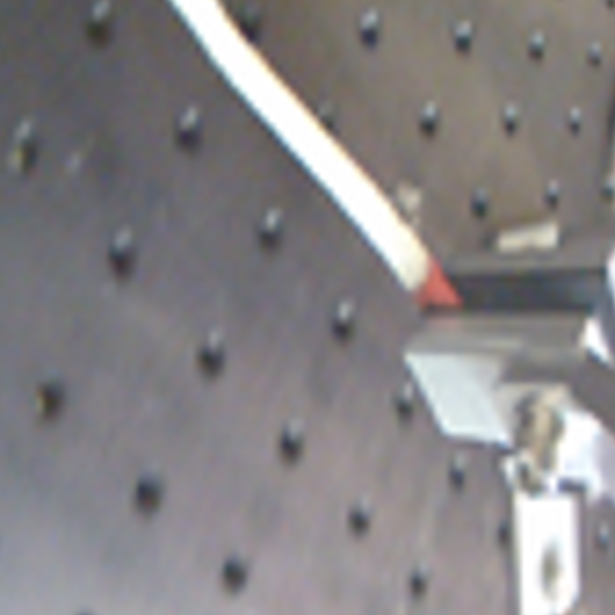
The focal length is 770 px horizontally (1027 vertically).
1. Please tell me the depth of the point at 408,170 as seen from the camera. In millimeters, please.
194 mm
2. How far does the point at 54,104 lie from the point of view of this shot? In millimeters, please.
139 mm
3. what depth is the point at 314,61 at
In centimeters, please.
17.7 cm
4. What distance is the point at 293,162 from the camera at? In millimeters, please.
172 mm
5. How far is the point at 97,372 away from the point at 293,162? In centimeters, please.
5.8 cm
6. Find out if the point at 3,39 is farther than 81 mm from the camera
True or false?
true
